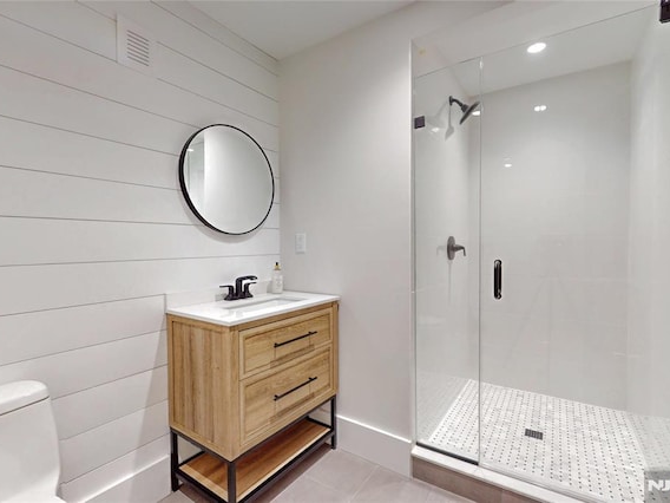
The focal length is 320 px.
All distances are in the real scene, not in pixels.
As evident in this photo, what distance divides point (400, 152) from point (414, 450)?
161cm

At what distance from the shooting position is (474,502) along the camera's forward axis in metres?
1.51

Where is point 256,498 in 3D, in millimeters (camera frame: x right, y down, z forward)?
(-374, 1188, 1540)

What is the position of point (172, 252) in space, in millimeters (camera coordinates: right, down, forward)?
(-825, 3, 1646)

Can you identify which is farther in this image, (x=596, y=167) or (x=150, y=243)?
(x=596, y=167)

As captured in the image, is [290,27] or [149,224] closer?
[149,224]

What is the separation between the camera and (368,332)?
6.14ft

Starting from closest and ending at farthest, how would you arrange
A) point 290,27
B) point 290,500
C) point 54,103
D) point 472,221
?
point 54,103, point 290,500, point 290,27, point 472,221

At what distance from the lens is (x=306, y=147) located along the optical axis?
2.13 m

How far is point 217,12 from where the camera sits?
1.76m

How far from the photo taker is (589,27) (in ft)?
5.37

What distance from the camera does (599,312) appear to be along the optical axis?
2.05 m

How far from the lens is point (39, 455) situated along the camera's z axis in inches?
43.6

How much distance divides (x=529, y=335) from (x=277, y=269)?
6.12ft

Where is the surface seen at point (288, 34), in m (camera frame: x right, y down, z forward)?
(-0.28, -1.33, 1.96)

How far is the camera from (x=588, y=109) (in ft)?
6.69

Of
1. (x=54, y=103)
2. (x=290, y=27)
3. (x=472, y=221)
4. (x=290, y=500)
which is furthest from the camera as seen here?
(x=472, y=221)

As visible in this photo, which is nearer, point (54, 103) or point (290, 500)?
point (54, 103)

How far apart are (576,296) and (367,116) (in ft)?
6.06

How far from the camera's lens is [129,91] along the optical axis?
1485mm

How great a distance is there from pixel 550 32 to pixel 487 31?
37 cm

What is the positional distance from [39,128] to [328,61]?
1516mm

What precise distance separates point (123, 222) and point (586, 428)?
9.14ft
